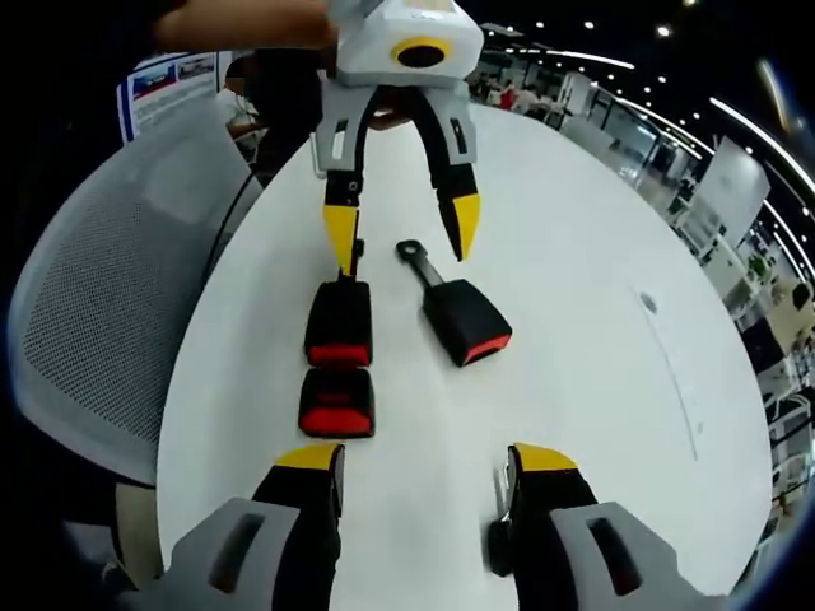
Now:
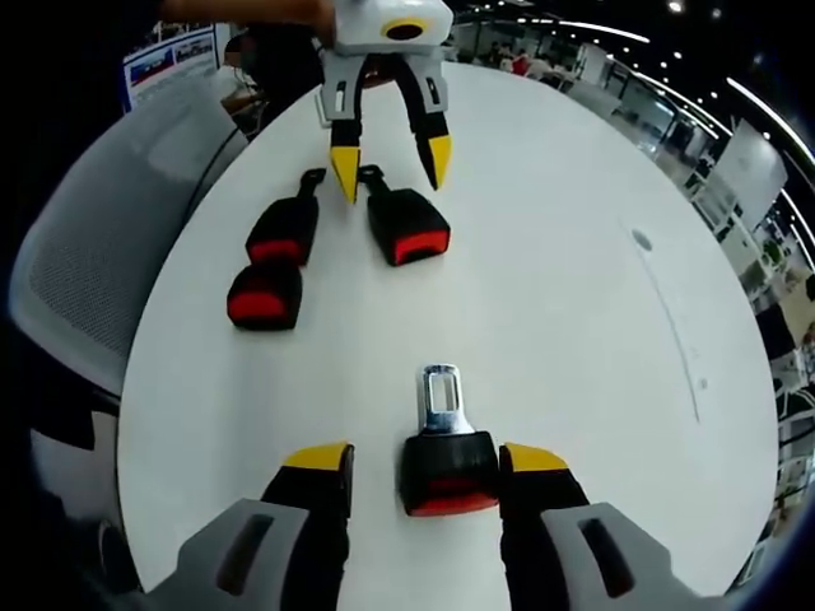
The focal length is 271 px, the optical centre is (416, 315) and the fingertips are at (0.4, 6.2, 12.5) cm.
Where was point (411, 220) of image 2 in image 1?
[476, 320]
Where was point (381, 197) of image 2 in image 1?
[436, 289]
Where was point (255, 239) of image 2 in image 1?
[314, 339]
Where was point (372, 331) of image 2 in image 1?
[449, 435]
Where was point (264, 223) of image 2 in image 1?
[317, 317]
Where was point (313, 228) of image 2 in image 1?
[370, 324]
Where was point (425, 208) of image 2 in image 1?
[486, 306]
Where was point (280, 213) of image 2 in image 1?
[332, 305]
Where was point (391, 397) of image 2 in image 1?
[474, 492]
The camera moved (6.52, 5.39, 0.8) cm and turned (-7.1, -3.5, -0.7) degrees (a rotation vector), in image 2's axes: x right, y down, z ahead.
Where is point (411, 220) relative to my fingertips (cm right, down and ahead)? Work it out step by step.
Match in image 1: (476, 320)
Lens distortion: small
Corrected for the turn = (476, 320) rotated by (7.1, 3.5, 0.7) degrees = (494, 287)
Parallax in x = 494 - 411 = 83 px
Pixels from centre = 494 - 416 = 78 px
Depth = (focal length * move right - pixels from centre * move ahead) / parallax = (271 * 6.52 - 78 * 0.8) / 83 = (1766.92 - 62.4) / 83 = 1704.52 / 83 = 20.5 cm
Right of the camera: about -0.4 cm
Down from the camera: about -7.5 cm
From the fingertips = (right, down, depth) - fingertips = (-0.4, -7.5, 20.5) - (0.4, 6.2, 12.5) = (-0.8, -13.7, 8.0) cm
Between the fingers? no
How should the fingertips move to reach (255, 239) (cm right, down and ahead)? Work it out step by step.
Match in image 1: (314, 339)
Lens distortion: too large to triangulate
Estimated depth: about 17.9 cm
Right of the camera: about -12.6 cm
Down from the camera: about -5.9 cm
From the fingertips = (right, down, depth) - fingertips = (-12.6, -5.9, 17.9) - (0.4, 6.2, 12.5) = (-13.0, -12.1, 5.4) cm
Between the fingers? no
